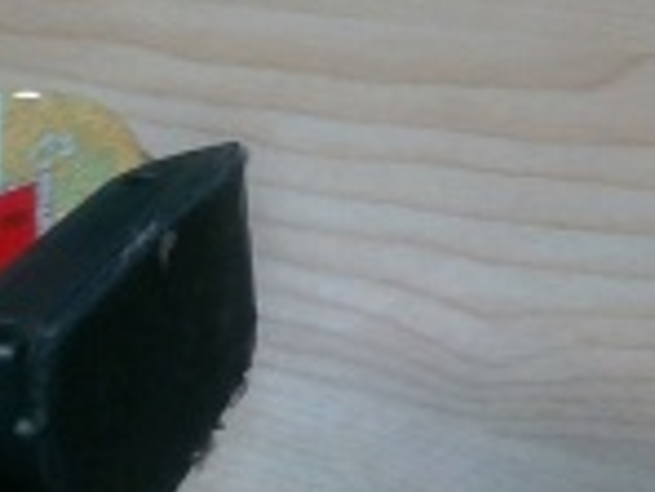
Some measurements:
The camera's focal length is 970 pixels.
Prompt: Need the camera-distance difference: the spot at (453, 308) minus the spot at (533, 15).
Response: -4.3 cm

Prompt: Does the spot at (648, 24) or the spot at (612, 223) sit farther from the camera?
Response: the spot at (648, 24)

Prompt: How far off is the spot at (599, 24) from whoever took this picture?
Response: 19.0 cm

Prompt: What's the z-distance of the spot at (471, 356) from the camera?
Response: 14.7 cm

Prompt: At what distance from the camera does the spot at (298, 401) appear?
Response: 15.1 cm

